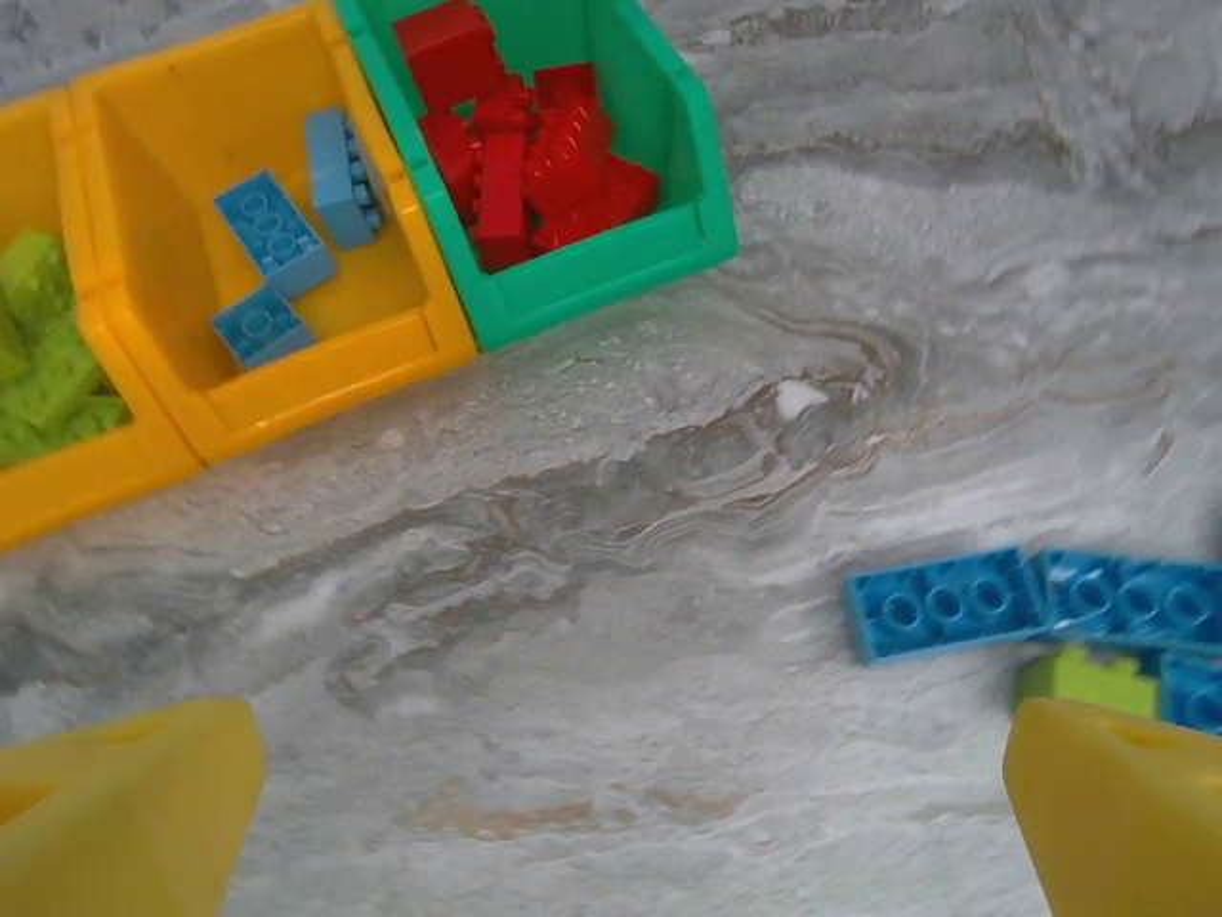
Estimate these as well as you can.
Suppose a pointer is wrongly resting on the lime green plastic brick at 1066,677 instead of the small lime-green plastic brick at 62,377. To fix it, should it slide left or right in the picture?
Answer:
Left
Approaching the lime green plastic brick at 1066,677 to sweep it over to the blue brick at 281,243: come at it from the right or left, in camera terms?
Answer:
Right
After applying np.flipud to the image, which would appear lower, the lime green plastic brick at 1066,677 or the blue brick at 281,243?
Answer:
The blue brick
